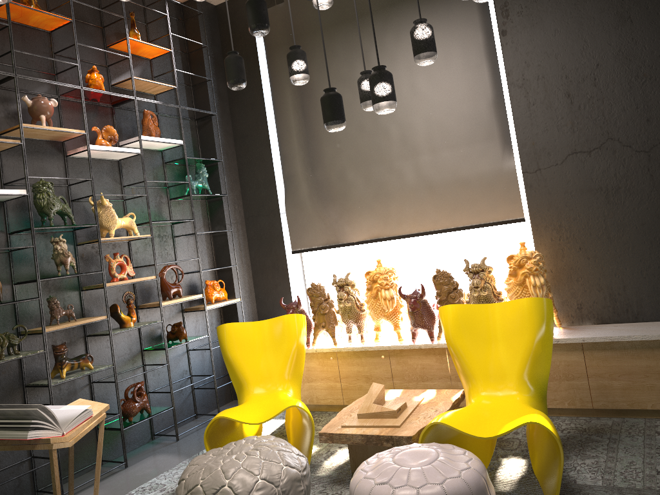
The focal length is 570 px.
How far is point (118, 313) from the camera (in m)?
4.28
